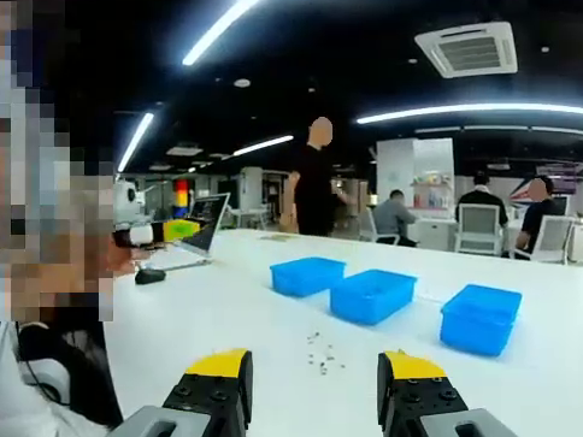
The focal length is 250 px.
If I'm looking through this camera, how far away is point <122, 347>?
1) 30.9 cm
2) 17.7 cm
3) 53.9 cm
1)
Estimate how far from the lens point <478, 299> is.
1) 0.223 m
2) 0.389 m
2)
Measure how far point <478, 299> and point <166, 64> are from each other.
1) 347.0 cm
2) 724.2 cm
1)
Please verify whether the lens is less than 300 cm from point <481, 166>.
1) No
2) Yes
1)
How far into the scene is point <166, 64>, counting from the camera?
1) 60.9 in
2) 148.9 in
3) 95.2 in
3)
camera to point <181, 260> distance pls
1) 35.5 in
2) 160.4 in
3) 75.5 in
1)
